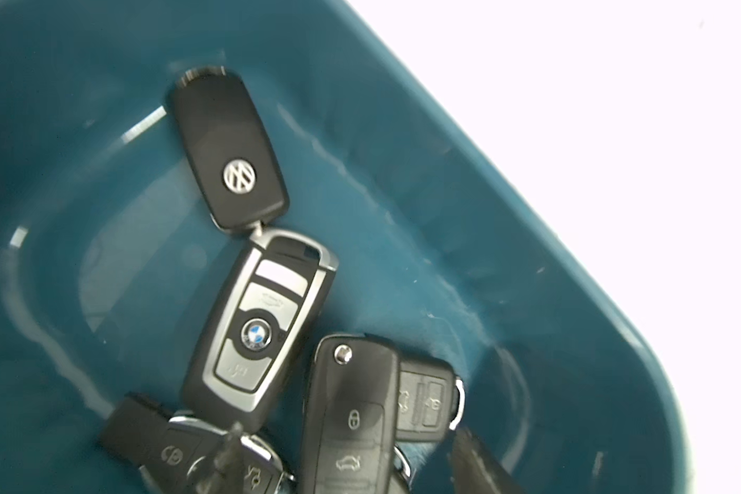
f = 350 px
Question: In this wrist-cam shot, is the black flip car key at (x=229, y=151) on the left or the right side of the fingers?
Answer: Left

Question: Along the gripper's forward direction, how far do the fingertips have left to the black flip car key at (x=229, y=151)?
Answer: 0.078 m

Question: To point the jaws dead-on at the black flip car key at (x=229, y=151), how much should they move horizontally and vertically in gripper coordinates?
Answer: Left: 0.044 m, up: 0.056 m

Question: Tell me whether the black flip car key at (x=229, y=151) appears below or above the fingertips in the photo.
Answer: Above

